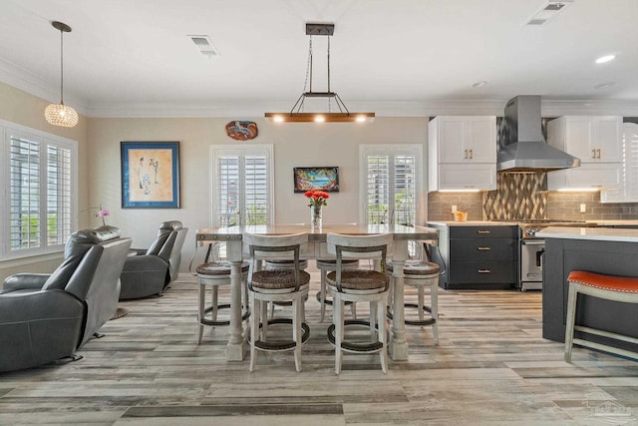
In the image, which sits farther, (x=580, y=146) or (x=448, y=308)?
(x=580, y=146)

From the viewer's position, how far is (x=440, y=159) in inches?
188

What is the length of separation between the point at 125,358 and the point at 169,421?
1.02 metres

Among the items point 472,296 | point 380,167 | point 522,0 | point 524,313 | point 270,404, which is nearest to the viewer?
point 270,404

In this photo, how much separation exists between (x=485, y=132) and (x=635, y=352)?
331cm

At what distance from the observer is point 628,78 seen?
4219 mm

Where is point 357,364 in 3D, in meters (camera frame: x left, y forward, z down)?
(-0.30, 2.39, 1.17)

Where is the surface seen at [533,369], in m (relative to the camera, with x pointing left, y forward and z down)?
(-1.61, 2.32, 1.17)

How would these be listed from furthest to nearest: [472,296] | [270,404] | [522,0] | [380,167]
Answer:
[380,167], [472,296], [522,0], [270,404]

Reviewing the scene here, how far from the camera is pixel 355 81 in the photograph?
14.0 ft

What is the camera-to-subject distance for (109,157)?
516 cm

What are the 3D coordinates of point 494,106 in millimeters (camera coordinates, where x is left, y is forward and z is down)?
(-2862, 5055, -1735)

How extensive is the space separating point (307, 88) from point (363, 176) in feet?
5.36

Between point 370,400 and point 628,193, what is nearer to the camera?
point 370,400

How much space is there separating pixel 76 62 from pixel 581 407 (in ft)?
18.7

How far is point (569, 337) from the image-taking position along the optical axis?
242cm

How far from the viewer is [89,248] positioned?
2391 millimetres

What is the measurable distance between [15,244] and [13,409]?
2.93m

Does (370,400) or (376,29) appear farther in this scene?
(376,29)

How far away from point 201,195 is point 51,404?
3.61 meters

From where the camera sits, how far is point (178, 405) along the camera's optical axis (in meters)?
1.92

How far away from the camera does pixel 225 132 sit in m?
5.17

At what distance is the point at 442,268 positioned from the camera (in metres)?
4.73
